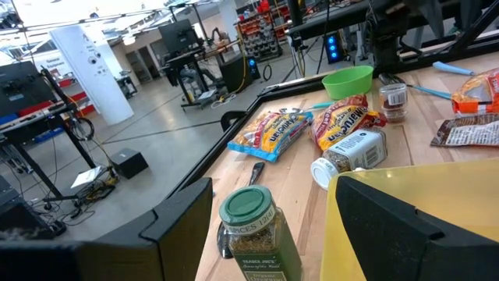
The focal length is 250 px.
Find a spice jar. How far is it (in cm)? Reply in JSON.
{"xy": [359, 151], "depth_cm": 32.6}
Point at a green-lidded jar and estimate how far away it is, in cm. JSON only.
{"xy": [262, 246], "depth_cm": 20.2}
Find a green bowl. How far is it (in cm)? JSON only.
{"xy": [340, 87], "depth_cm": 57.8}
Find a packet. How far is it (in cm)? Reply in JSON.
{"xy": [270, 133], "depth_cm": 46.7}
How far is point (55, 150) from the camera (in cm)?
448.6
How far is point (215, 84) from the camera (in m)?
5.046
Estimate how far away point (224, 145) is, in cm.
59.4
